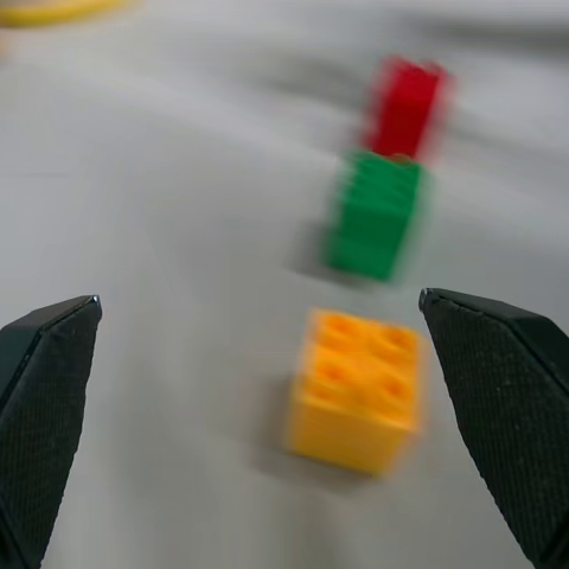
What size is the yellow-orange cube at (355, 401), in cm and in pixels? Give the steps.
True size ≈ 4.4 cm
Opposite edges: (340, 466), (376, 321)
Apparent size = √((376 − 340)² + (466 − 321)²) = 149 px
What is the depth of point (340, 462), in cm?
13.7
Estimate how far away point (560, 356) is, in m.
0.067
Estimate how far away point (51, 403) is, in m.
0.074
